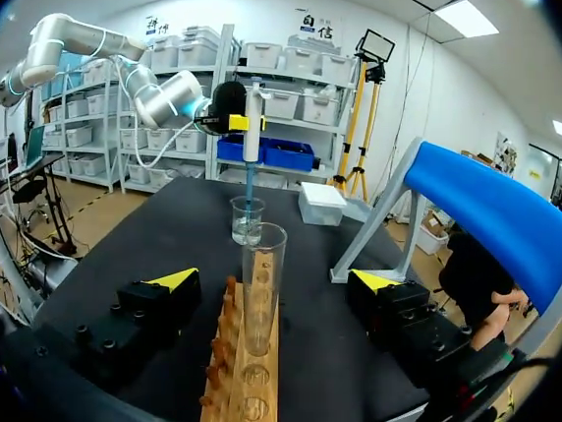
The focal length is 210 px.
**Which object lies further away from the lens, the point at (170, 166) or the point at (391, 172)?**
The point at (391, 172)

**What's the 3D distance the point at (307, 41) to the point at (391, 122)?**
About 1.35 m

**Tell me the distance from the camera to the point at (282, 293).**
About 0.32 m

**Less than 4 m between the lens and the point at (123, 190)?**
Yes

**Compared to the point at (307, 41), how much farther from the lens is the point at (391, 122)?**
About 0.37 m

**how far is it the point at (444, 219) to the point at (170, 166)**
About 3.32 m

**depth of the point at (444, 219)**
About 2.01 m

